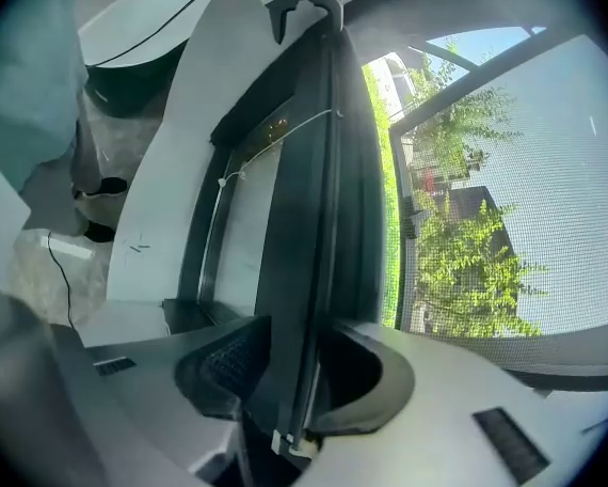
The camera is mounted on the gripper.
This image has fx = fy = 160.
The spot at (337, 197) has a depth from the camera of 11.5 centimetres.
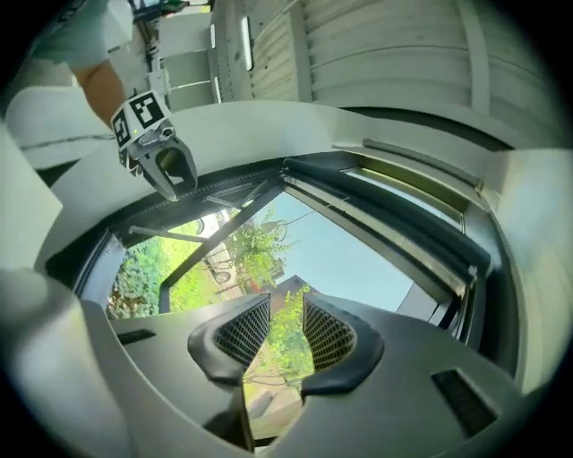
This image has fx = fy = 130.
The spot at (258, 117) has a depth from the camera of 42.8 centimetres.
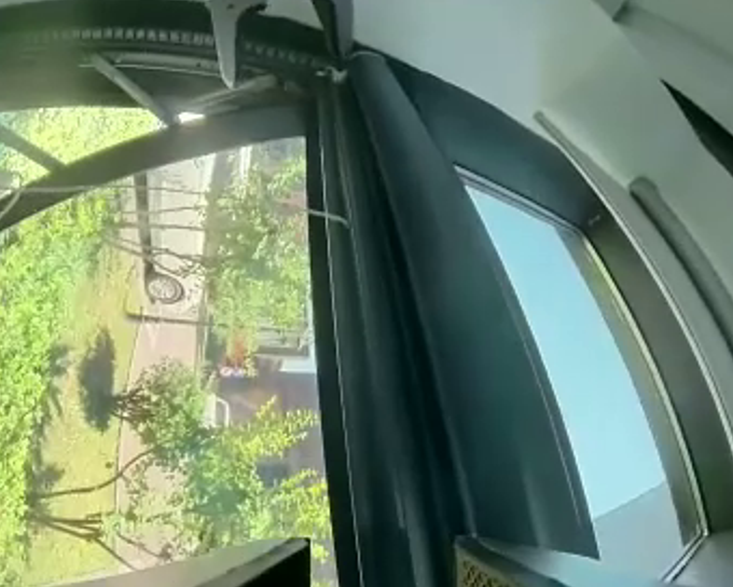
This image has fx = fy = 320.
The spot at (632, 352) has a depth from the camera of 59.5 centimetres.
